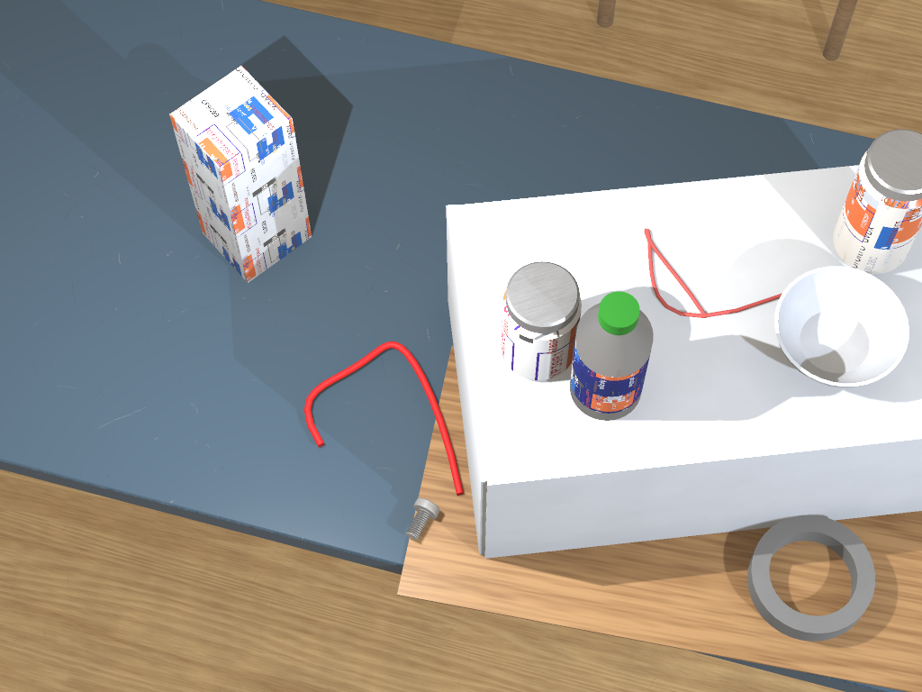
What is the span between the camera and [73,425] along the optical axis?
1.594 metres

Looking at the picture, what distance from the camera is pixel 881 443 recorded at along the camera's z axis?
138.9cm

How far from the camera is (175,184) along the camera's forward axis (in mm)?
1704

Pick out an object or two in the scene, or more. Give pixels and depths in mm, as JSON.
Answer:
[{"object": "bolt", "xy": [421, 516], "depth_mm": 1536}, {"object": "box", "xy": [243, 172], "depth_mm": 1499}]

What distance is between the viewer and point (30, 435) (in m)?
1.590

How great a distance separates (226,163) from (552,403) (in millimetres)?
344

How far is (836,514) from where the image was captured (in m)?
1.537

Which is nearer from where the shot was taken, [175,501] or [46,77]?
[175,501]

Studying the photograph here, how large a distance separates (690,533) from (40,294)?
64.9cm

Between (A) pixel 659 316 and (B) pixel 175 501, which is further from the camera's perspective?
(B) pixel 175 501

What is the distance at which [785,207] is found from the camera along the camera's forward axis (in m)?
1.481

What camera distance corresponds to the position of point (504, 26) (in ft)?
9.592

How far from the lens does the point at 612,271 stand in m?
1.455

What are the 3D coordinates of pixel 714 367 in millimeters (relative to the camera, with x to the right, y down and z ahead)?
(206, 17, 1417)

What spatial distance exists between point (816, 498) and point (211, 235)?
0.613m

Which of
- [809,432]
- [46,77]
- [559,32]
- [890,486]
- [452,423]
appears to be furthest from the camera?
[559,32]

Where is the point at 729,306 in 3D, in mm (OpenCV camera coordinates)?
(222, -32, 1440)

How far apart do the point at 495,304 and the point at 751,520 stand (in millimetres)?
304
